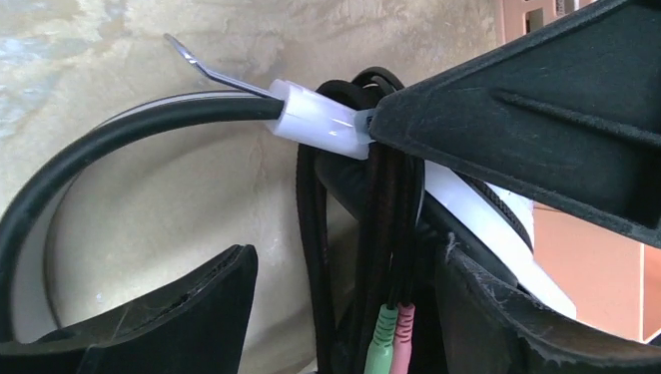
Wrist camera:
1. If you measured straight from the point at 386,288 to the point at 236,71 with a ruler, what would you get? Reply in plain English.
It's about 11.7 centimeters.
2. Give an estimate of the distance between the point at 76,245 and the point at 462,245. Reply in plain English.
I'd say 14.7 centimeters.
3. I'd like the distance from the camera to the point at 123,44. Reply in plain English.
That's 17.5 centimeters.
